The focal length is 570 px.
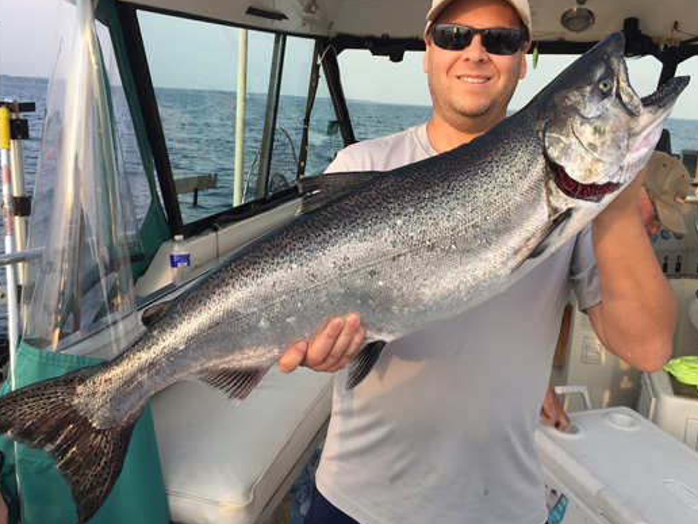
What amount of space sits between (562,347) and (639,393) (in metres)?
0.64

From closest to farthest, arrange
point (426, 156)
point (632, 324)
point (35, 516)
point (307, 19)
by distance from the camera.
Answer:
1. point (632, 324)
2. point (426, 156)
3. point (35, 516)
4. point (307, 19)

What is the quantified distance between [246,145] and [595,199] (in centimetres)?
515

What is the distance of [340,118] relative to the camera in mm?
8496

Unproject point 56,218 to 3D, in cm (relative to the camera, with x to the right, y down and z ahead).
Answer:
(-143, -21, 274)

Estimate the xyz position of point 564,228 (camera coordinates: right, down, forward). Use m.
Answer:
(0.59, -0.09, 1.59)

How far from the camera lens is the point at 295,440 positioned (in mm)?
2917

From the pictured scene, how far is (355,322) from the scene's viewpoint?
174cm

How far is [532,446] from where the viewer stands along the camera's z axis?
6.34 feet

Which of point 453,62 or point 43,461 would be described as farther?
point 43,461

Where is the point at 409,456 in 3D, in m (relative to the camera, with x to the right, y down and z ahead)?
(0.19, 0.62, 1.85)

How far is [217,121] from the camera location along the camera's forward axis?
561 cm

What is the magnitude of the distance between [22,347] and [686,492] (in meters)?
3.11

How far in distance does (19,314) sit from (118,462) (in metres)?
1.62

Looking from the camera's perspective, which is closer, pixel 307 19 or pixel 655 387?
pixel 655 387

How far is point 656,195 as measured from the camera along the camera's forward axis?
406 cm

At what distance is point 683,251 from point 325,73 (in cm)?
487

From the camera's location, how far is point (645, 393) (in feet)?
12.9

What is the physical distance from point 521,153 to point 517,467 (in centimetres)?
100

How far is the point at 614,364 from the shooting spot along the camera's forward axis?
14.5ft

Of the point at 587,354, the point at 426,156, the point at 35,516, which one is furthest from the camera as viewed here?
the point at 587,354

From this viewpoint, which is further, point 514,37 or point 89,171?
point 89,171

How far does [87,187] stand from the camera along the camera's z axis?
9.27ft
